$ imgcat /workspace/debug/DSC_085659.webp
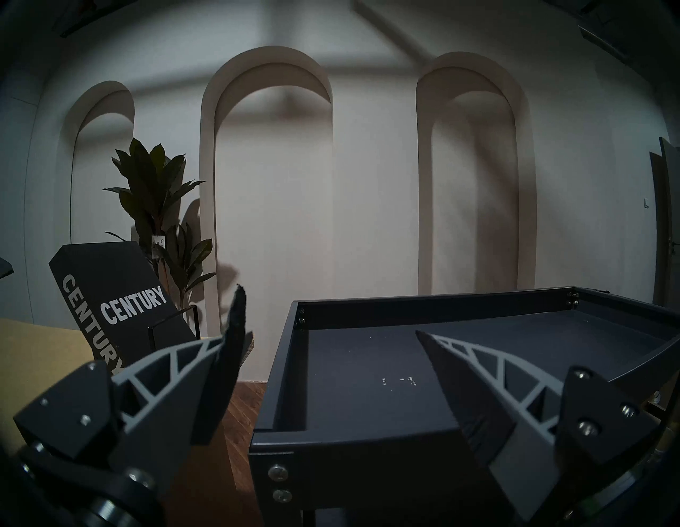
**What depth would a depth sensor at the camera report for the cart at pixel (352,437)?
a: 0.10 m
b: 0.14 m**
b

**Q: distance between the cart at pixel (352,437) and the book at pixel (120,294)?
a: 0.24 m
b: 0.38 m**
b

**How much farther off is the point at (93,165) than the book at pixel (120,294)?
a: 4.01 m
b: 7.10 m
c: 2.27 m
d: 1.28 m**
d

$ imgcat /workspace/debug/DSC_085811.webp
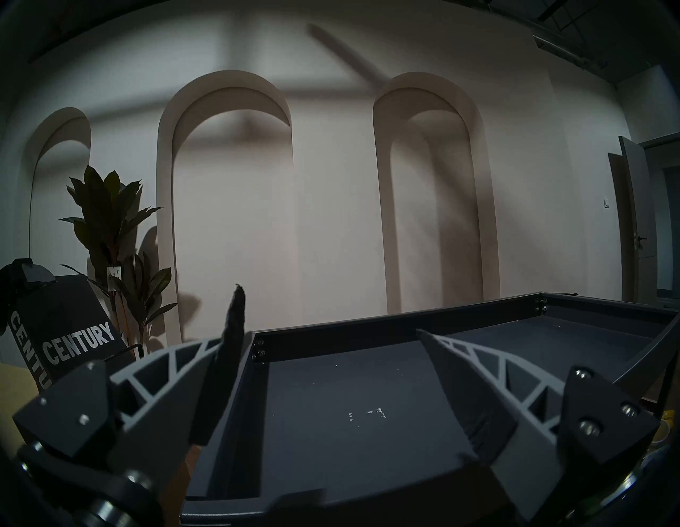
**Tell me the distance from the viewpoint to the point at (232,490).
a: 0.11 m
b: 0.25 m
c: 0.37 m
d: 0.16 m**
d

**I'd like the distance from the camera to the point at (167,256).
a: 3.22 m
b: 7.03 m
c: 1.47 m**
c

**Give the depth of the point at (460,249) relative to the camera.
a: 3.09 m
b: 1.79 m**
b

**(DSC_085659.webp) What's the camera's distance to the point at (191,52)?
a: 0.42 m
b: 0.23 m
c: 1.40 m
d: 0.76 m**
c

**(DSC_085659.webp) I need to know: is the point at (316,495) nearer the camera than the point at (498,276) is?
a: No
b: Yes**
b

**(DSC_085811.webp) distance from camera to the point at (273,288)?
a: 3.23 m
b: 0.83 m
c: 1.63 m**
c

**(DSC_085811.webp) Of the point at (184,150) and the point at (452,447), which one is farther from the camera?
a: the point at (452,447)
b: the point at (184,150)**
b

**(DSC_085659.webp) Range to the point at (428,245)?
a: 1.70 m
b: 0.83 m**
a

